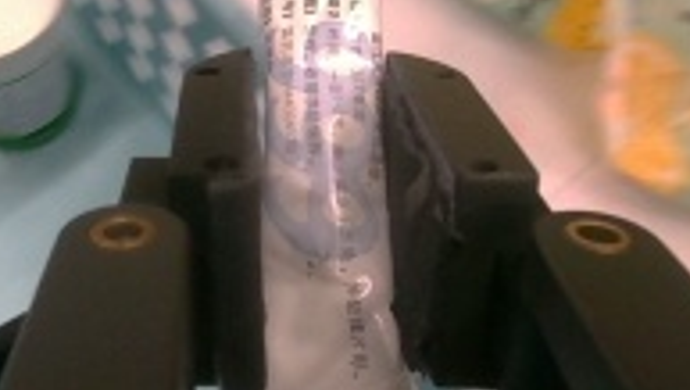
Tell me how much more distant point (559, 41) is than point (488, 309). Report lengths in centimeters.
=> 16.7 centimeters.
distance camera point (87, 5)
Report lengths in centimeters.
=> 21.3 centimeters.
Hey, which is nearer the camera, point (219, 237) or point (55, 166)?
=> Point (219, 237).
